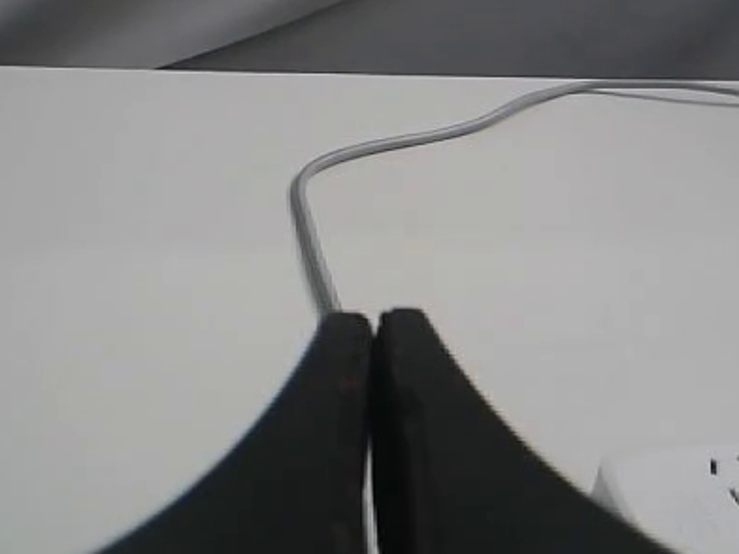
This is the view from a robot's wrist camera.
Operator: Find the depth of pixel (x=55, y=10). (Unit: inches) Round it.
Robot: 35
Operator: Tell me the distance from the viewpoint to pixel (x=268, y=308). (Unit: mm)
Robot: 473
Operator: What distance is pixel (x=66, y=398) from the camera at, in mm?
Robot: 409
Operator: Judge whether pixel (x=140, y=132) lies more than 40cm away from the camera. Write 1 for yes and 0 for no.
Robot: 1
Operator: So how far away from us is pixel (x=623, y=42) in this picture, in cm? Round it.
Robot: 108
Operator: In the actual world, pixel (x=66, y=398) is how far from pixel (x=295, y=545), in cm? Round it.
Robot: 36
